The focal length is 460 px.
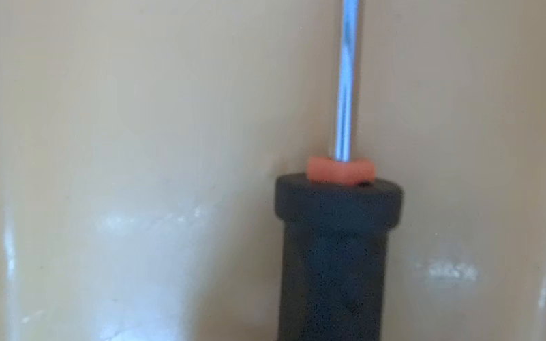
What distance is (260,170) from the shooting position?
0.11 m

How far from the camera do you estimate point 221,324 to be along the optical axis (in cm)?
11.7

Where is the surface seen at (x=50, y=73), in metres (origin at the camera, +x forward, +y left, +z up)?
(0.107, 0.052, 0.021)

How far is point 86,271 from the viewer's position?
0.383 feet

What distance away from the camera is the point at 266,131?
106 mm

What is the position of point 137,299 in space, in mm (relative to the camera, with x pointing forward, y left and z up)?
(117, 34, -30)

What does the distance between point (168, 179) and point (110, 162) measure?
1.4 cm

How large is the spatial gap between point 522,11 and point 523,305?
64 mm

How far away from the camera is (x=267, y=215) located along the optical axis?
110 mm

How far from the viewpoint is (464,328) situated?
11.3 cm

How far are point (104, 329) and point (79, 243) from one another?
0.073 feet

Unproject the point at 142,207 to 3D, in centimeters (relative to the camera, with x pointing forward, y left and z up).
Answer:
(11.2, 3.2, -0.8)

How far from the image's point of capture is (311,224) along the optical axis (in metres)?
0.09

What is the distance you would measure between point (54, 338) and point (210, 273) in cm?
4.5

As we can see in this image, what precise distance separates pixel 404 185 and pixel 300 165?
0.03 meters

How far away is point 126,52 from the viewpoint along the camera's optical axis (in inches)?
4.13

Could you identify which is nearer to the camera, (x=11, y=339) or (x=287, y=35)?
(x=287, y=35)

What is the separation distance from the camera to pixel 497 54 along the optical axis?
0.10 metres

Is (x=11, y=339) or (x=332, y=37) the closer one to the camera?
(x=332, y=37)

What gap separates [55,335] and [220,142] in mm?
65
